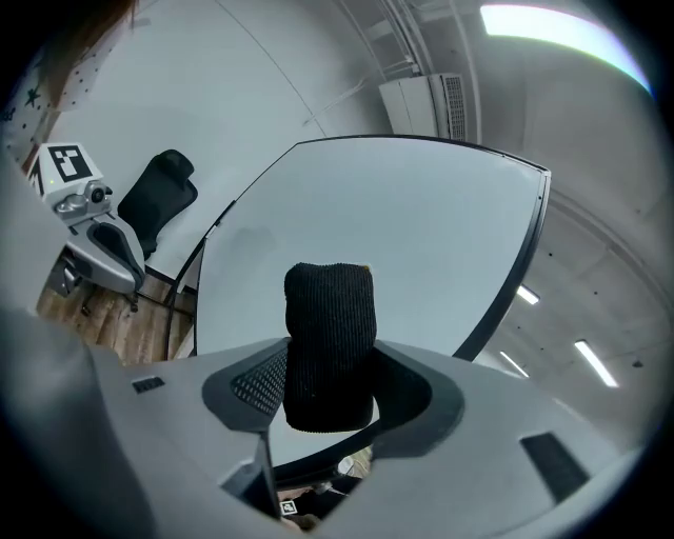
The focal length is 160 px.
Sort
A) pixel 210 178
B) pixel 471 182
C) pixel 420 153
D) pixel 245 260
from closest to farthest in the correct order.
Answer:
pixel 471 182
pixel 420 153
pixel 245 260
pixel 210 178

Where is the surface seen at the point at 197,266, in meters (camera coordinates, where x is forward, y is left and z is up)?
(1.322, 1.388, -0.010)

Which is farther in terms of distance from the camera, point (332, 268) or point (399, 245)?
point (399, 245)

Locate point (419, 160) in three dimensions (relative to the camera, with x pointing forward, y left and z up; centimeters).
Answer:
(29.8, -19.4, 24.0)

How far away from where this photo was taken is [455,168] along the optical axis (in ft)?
0.79

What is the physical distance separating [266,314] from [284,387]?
9.66 inches

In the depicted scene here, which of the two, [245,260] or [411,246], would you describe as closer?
[411,246]

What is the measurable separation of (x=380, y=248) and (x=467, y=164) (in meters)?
0.26

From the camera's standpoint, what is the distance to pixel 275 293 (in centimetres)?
31.3

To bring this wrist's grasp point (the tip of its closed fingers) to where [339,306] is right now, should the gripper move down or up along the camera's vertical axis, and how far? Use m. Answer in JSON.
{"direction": "up", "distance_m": 0.030}

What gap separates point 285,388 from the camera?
78 millimetres

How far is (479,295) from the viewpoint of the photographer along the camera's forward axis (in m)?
0.15

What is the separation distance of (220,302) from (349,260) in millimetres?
415

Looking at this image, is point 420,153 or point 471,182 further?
point 420,153

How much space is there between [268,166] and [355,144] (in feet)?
3.58

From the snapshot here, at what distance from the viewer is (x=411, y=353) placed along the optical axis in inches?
2.63

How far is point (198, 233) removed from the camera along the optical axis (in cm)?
116.1

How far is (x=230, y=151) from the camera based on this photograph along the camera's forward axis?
974 mm

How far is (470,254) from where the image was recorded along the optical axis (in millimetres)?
172

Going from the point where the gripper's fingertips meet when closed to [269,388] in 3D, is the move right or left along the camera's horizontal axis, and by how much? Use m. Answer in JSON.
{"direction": "left", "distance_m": 0.025}

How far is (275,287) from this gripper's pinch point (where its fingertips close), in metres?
0.24

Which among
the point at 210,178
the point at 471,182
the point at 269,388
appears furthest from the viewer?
the point at 210,178

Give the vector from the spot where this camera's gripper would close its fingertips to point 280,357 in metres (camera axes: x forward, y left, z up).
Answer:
(-0.029, 0.022, 0.003)

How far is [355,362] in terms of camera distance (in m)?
0.08

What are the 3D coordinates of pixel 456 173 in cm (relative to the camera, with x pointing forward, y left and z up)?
(23.6, -23.5, 17.9)

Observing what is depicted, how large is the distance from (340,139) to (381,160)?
36.0 centimetres
